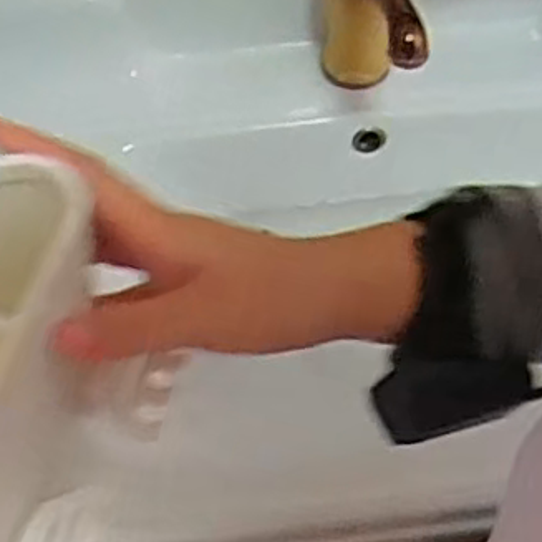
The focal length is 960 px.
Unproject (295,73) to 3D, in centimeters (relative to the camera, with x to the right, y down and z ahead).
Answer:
(2.3, -17.8, 85.1)

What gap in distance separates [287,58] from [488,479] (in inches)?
16.61

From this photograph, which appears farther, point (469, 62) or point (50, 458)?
point (469, 62)

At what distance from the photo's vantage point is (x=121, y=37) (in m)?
0.82

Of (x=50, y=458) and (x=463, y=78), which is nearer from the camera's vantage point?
(x=50, y=458)

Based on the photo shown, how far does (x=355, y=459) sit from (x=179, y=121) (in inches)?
14.24

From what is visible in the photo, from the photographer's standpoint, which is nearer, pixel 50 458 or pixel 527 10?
pixel 50 458

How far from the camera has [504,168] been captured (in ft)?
2.90

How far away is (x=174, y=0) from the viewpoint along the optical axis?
2.681 feet

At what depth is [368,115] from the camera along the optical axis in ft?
2.70

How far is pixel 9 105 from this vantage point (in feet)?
2.66

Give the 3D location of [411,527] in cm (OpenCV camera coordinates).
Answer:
(9.0, 16.2, 61.1)

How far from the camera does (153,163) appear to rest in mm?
853

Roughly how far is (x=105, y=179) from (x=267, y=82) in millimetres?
483

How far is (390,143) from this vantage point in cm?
84.6

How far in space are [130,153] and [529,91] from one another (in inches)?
13.88

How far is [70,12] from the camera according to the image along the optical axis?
0.80 metres

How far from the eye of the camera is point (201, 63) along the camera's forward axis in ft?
2.75

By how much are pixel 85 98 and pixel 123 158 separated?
6.3 cm

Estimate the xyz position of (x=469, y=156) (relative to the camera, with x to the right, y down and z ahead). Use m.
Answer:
(0.181, -0.105, 0.862)

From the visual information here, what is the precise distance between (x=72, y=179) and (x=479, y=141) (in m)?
0.55
